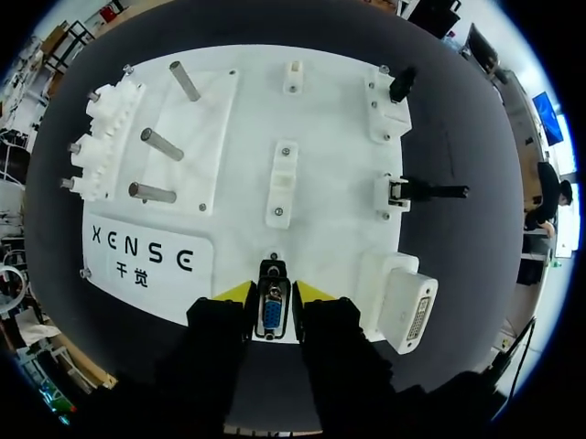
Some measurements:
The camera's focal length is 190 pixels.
distance between the point at x=189, y=287 and the USB connector at x=400, y=84 - 20.9cm
dist the Ethernet plug at x=417, y=190 to the point at x=170, y=214 - 16.0cm
the USB connector at x=400, y=84 camera range - 9.3cm
depth at the point at x=294, y=144 - 12.7cm
lens-to-black multi-pin plug at x=272, y=311 distance - 8.3cm
the Ethernet plug at x=417, y=190 z distance from camera - 8.6cm
distance from camera to the point at x=189, y=287 - 12.3cm
the white multi-pin socket block at x=407, y=305 camera range - 7.5cm
